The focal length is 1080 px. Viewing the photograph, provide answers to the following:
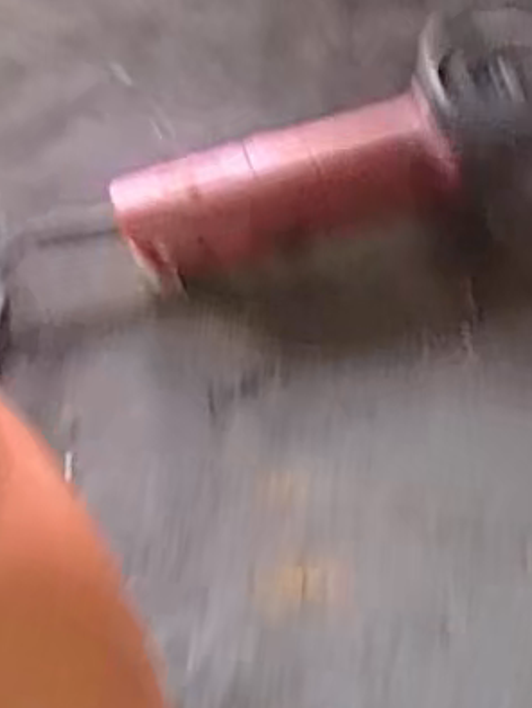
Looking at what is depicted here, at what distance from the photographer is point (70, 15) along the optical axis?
757mm

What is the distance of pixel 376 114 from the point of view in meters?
0.618

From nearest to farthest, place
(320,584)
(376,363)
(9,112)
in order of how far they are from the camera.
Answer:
(320,584) → (376,363) → (9,112)

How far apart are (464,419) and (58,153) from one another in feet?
1.005

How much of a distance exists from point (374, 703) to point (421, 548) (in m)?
0.073

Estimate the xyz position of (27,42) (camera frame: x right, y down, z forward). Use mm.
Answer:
(-167, -218, 746)

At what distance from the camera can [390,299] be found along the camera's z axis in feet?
2.122

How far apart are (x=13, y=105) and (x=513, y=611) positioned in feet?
1.458

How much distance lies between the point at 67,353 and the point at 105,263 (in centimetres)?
5.4

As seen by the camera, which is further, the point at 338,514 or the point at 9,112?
the point at 9,112

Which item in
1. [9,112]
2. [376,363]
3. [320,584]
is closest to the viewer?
[320,584]

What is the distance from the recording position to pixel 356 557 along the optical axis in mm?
560

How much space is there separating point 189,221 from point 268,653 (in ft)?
0.761

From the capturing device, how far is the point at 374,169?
2.029 feet

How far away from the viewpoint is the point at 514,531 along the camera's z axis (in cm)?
55.8

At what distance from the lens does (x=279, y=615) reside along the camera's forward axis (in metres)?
0.551

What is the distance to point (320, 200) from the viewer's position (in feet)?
2.052

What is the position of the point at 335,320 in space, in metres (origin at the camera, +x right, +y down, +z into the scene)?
(0.042, -0.021, 0.651)

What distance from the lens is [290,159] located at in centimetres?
61.9

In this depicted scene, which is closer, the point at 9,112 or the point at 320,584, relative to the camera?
the point at 320,584

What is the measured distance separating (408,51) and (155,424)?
0.303 metres

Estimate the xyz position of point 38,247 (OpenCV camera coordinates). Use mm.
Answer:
(-132, -64, 642)

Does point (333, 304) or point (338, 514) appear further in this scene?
point (333, 304)
